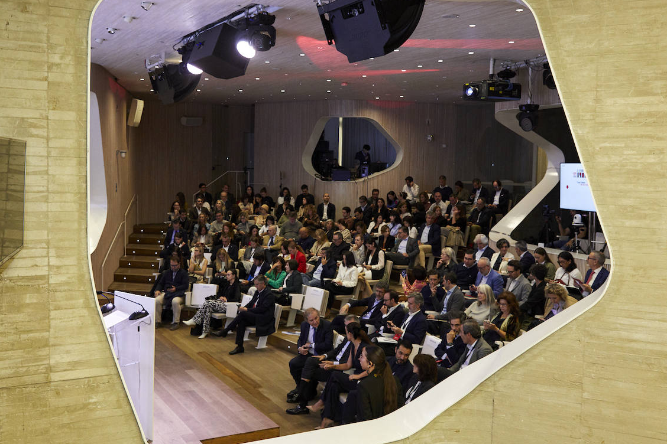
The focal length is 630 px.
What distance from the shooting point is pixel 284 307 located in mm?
8627

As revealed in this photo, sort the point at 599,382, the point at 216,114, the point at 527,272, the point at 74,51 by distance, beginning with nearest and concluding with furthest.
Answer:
1. the point at 74,51
2. the point at 599,382
3. the point at 527,272
4. the point at 216,114

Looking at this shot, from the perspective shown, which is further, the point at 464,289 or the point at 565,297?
the point at 464,289

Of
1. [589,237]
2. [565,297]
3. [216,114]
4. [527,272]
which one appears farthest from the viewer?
[216,114]

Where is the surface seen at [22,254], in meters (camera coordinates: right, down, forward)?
(-1.44, 0.15, 2.89)

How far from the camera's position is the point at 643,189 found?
3501mm

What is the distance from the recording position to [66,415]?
9.79ft

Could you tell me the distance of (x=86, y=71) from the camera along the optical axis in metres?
2.93

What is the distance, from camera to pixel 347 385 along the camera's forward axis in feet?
18.4

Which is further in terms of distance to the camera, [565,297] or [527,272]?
[527,272]

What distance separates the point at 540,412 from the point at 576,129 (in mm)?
1649

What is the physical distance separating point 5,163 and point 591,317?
10.1 feet

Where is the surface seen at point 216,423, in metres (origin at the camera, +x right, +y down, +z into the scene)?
(-1.07, 1.83, 5.71)

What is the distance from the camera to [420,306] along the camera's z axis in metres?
6.23

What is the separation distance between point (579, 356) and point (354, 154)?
16.2 m

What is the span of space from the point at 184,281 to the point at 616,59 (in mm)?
7111

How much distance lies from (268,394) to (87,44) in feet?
14.7

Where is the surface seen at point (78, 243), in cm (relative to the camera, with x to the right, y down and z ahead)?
(-122, 10, 299)

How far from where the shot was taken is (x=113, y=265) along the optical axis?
11.2 meters

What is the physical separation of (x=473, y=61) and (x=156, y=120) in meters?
9.43

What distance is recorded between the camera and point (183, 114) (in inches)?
638

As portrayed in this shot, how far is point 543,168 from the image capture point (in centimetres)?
1200
